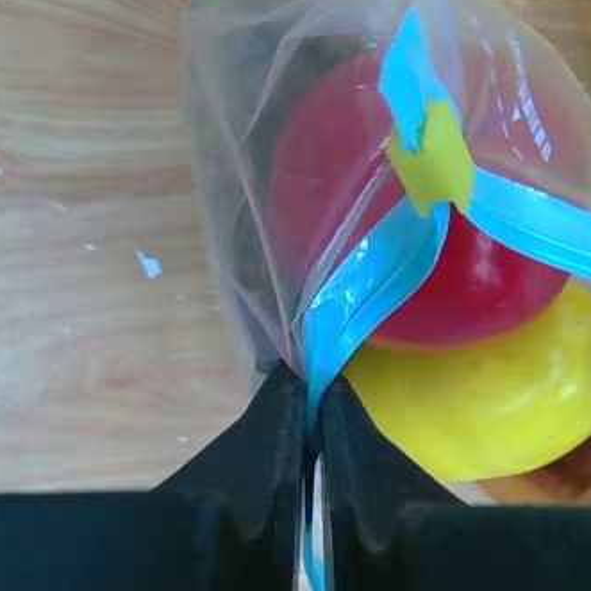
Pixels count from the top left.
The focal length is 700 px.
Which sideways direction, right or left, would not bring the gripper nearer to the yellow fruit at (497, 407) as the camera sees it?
Left.
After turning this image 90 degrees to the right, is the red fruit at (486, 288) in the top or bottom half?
Bottom.
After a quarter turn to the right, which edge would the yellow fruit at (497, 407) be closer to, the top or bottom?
Bottom.
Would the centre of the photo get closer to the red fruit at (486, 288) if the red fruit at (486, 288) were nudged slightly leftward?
Yes.
